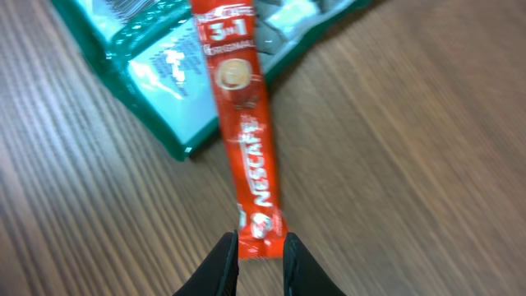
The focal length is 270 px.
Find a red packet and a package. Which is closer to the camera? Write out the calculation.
Red packet: pixel (223, 16), depth ~ 13.7 cm
Package: pixel (136, 36), depth ~ 16.0 cm
Comparison: 13.7 < 16.0
Closer to the camera: red packet
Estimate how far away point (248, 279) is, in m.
0.16
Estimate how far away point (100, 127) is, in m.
0.17
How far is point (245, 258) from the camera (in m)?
0.15
